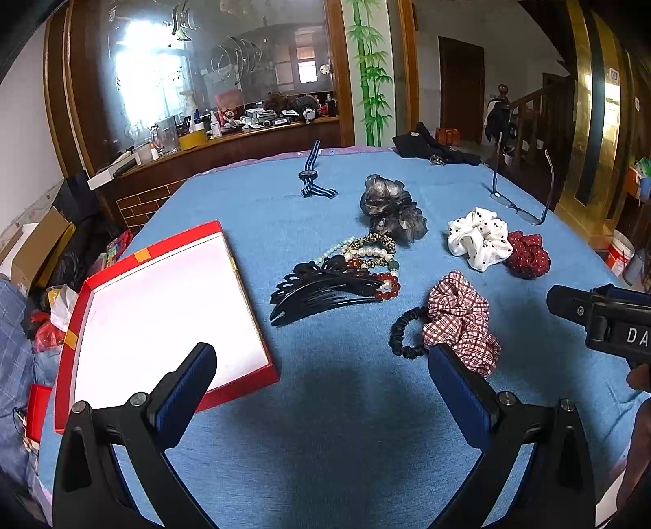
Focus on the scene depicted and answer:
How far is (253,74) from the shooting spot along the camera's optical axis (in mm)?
728

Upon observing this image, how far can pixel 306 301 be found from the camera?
22.7cm

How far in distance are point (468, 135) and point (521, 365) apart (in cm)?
495.7

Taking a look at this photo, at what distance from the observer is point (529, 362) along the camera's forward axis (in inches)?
6.41

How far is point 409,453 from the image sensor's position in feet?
0.442

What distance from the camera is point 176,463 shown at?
0.130m

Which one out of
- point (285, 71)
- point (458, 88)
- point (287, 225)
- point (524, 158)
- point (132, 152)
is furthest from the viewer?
point (458, 88)

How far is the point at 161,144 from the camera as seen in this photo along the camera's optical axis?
28.59 inches

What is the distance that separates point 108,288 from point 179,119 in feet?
2.851

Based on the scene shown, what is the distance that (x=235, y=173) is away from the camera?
614 mm

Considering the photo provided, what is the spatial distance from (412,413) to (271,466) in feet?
0.365

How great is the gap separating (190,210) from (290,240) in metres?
0.290

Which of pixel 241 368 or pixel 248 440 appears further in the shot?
pixel 241 368

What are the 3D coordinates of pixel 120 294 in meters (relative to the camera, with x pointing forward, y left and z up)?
(0.275, 0.296, -0.032)

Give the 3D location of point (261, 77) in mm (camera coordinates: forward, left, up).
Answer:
(741, 242, 764)

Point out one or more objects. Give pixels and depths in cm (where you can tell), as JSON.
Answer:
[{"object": "red box", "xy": [73, 325]}, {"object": "black hair comb", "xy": [321, 297], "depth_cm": 23.9}, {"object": "checked scrunchie", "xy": [459, 318], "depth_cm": 17.5}, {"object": "black hair tie", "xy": [401, 330]}, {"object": "black cloth", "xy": [431, 147], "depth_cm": 59.0}, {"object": "striped watch", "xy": [312, 175], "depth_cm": 51.4}]

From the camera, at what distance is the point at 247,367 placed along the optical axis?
0.195m

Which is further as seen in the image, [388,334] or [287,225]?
[287,225]
